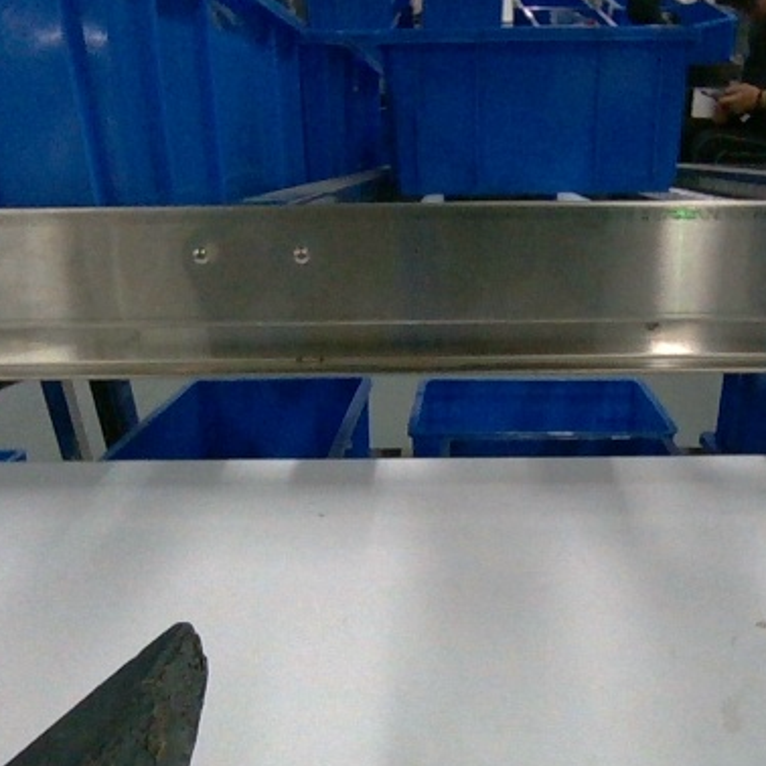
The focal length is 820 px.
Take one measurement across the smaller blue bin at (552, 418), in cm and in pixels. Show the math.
Real size ≈ 39.8 cm
Opposite edges: (410, 418), (669, 418)
Apparent size = 669 - 410 = 259 px
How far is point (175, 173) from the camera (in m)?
0.485
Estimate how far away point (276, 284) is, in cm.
46.6
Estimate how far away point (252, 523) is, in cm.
50.1
